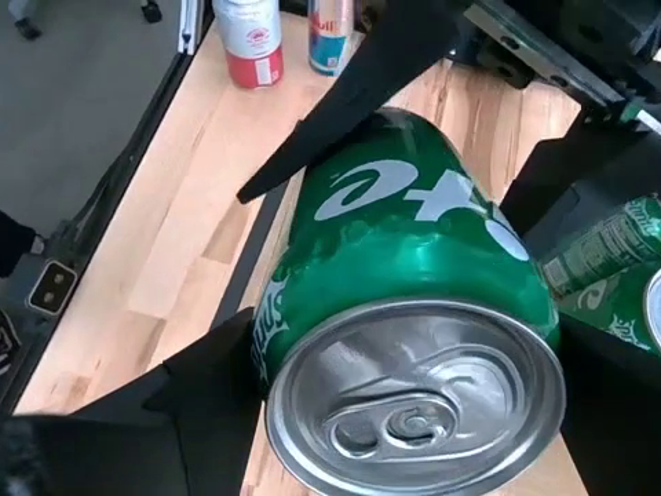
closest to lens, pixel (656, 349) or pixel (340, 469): pixel (340, 469)
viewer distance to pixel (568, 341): 8.6 cm
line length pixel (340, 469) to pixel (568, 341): 5.3 cm
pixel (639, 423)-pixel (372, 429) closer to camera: pixel (639, 423)
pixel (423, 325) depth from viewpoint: 7.9 cm
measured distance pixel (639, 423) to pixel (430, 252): 4.3 cm
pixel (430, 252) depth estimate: 7.9 cm
